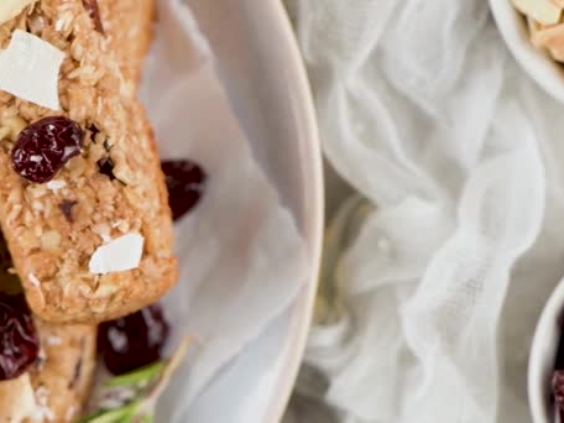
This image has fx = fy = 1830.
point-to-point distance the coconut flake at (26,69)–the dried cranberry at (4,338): 49 mm
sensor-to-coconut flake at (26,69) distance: 287 mm
